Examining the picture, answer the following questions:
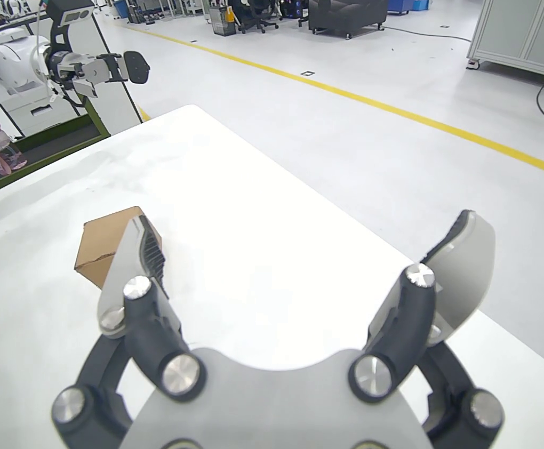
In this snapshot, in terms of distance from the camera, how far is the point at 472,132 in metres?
1.48

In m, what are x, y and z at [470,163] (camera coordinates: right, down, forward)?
(1.138, -0.341, 1.302)

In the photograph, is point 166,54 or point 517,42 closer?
point 517,42

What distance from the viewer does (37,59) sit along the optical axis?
0.41m

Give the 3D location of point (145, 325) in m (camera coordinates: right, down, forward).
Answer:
(-0.036, 0.028, 0.077)

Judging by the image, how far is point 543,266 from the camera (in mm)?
887

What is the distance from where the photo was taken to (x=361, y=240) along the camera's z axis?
0.39 m

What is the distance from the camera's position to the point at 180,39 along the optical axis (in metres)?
3.17

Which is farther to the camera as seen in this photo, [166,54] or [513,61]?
[166,54]

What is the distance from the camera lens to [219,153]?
0.59 m

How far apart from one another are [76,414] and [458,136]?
6.515 ft

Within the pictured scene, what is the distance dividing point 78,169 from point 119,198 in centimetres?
19.3

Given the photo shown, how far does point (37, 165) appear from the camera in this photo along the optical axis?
3.065ft

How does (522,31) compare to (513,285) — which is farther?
(522,31)

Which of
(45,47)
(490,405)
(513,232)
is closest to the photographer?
(490,405)

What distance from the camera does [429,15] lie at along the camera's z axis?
10.669 ft

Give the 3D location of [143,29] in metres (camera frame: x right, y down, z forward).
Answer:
(-1.943, -2.901, 3.530)

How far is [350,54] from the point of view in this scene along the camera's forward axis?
8.277 ft

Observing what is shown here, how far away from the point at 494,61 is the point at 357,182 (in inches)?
74.86

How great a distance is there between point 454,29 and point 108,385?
4.47 metres

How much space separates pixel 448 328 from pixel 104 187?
65.1 cm

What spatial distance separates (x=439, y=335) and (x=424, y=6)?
526.0cm

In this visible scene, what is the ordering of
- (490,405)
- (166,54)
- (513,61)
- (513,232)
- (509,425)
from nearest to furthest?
(490,405)
(509,425)
(513,232)
(513,61)
(166,54)
